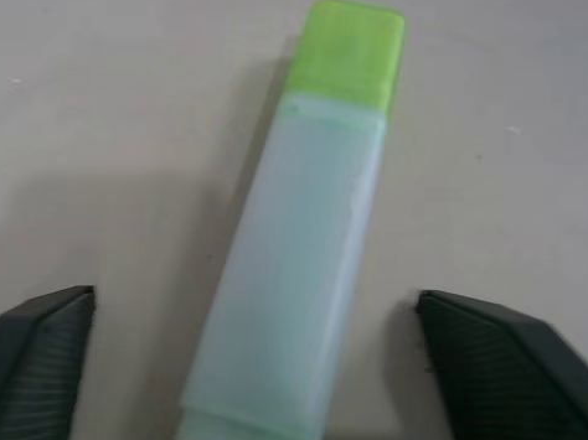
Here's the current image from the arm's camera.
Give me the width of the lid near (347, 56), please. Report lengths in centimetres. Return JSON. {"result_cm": 2.1}
